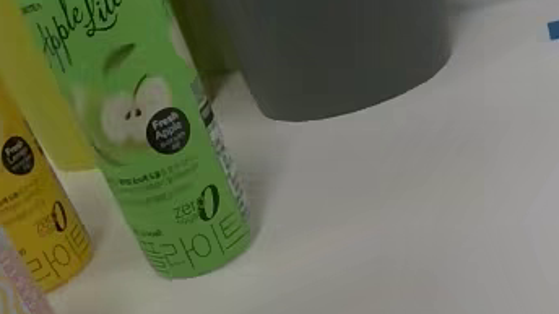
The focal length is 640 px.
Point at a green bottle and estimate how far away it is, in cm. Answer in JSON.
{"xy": [96, 5], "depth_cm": 26.3}
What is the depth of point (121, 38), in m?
0.271
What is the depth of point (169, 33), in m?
0.285
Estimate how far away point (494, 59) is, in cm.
43.7
